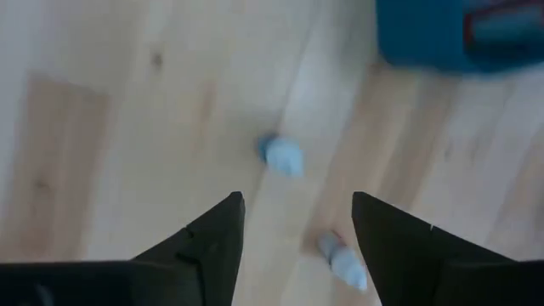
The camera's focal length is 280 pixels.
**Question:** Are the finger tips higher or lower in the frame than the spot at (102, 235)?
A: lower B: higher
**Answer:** B

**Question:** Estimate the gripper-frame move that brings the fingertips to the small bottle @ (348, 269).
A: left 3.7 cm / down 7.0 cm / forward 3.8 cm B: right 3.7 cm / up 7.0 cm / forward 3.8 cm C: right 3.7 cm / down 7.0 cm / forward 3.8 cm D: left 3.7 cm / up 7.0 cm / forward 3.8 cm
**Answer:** C

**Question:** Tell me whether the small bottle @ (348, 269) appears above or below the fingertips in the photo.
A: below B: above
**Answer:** A

